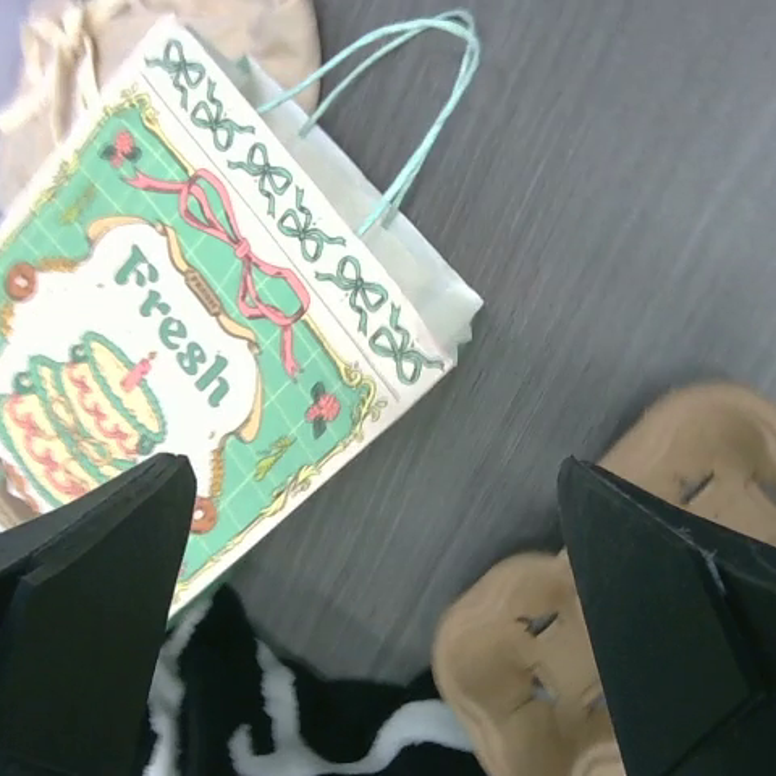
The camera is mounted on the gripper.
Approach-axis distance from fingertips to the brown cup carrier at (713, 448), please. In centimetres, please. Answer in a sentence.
The forward distance from the fingertips along the tool axis to the brown cup carrier at (713, 448) is 7.7 cm.
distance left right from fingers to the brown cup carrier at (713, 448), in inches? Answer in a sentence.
Compared with the fingertips, the brown cup carrier at (713, 448) sits off to the side by 5.8 in right.
